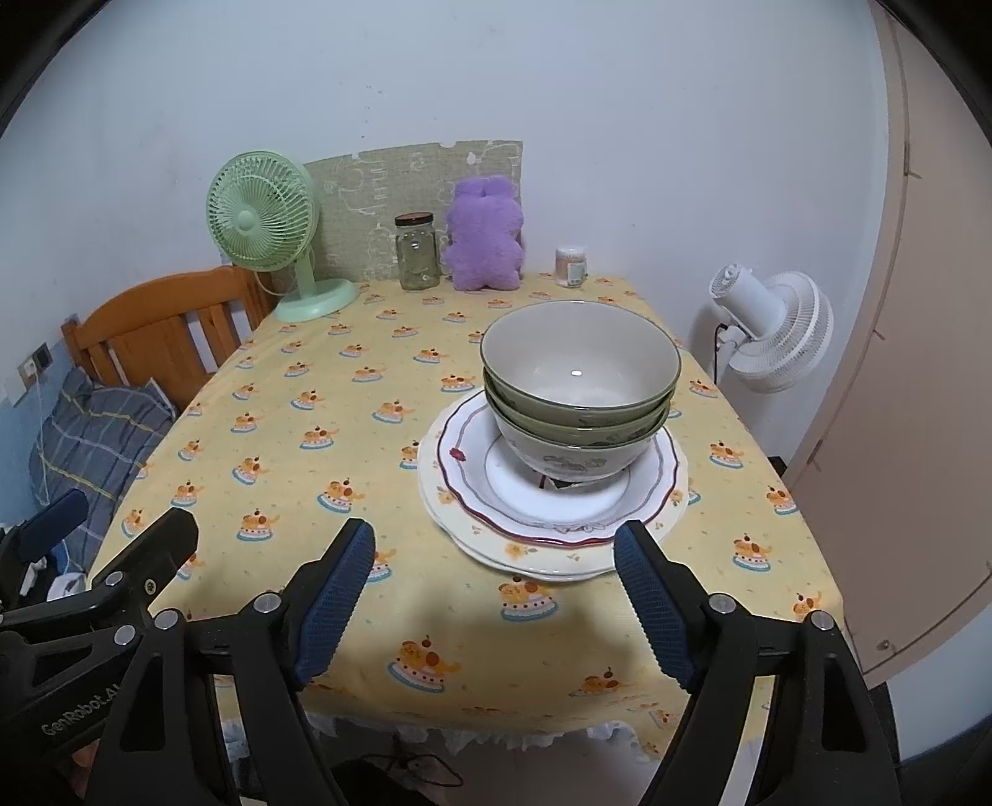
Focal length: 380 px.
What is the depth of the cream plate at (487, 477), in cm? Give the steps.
Physical size ≈ 15.9 cm
Edge pixels: (437, 454), (667, 501)
Size in the image = √((667 − 437)² + (501 − 454)²) = 235 px
Distance = focal length × physical size ÷ size in the image = 380 × 15.9 ÷ 235 = 25.7 cm
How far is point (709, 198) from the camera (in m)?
0.614
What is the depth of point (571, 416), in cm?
18.9
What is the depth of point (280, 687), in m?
0.048
